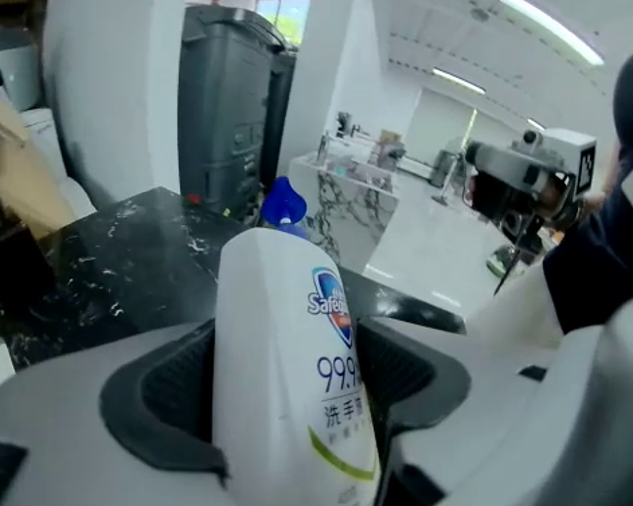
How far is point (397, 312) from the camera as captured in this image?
8.49 inches

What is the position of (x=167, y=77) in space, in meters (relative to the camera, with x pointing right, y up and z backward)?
(-0.361, 0.431, -0.306)

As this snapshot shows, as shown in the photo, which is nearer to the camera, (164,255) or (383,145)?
(164,255)

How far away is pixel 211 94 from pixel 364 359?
0.841 metres

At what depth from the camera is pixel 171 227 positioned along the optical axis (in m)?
0.218

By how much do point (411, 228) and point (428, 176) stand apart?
117.69 inches

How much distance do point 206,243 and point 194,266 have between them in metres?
0.039

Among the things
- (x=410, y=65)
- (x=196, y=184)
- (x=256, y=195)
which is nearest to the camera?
(x=196, y=184)

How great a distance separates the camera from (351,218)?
0.808 meters

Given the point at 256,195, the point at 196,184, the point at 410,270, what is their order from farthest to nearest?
the point at 410,270 → the point at 256,195 → the point at 196,184

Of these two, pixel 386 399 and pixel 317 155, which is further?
pixel 317 155

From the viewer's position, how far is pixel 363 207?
0.767 metres

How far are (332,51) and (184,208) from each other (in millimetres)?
1103

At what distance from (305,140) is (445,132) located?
5.039 m

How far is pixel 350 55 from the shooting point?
2.786 ft

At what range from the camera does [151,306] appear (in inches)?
5.48

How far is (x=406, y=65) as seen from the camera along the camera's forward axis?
3625 mm

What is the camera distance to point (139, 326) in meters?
0.123

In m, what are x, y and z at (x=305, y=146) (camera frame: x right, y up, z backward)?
(-0.052, 0.613, -1.074)

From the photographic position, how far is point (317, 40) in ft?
2.345

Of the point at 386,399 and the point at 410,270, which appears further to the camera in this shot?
the point at 410,270

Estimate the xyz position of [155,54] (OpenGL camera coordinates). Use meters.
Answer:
(-0.360, 0.450, -0.241)

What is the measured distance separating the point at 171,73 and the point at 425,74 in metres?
5.922
